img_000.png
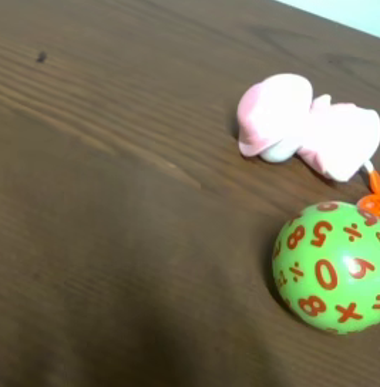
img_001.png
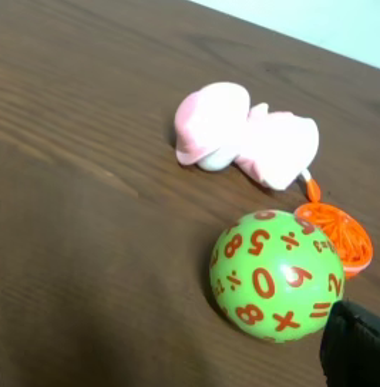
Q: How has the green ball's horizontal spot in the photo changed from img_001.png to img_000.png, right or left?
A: Right
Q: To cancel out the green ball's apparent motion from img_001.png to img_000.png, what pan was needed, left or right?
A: Right
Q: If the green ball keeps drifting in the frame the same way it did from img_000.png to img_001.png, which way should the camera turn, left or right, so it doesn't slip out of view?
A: Left
